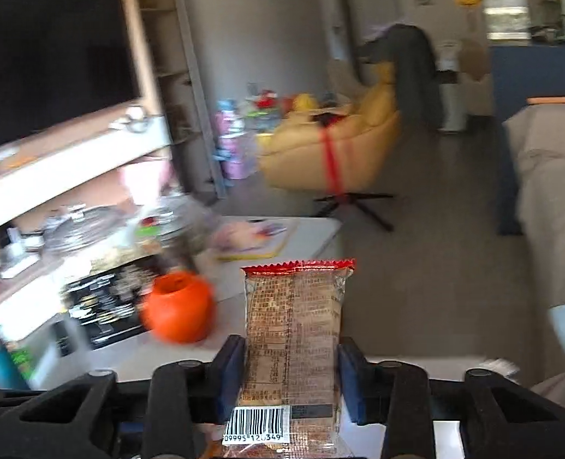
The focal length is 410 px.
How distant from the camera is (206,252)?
39.53 inches

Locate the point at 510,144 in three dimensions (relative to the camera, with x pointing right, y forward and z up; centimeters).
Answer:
(99.5, 155.9, 38.4)

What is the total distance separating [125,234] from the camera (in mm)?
914

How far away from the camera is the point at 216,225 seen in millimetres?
1238

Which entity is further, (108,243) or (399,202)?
(399,202)

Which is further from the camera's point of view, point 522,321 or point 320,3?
point 320,3

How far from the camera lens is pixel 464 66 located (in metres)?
2.630

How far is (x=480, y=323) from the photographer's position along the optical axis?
129.5 cm

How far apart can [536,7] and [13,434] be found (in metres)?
2.083

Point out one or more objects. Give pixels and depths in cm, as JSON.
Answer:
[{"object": "orange pot", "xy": [178, 309], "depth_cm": 76.0}, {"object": "brown snack packet", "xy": [291, 335], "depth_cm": 13.3}]

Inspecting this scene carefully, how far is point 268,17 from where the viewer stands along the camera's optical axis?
149.56 inches

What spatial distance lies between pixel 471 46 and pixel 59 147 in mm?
2842

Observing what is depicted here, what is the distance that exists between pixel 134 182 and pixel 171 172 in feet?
0.951

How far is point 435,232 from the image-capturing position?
77.81 inches

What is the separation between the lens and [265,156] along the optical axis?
6.340 feet

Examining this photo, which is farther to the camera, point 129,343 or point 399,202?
point 399,202

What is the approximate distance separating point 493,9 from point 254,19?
104.95 inches

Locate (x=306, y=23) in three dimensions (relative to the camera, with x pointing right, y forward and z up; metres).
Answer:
(0.283, 4.505, 2.514)
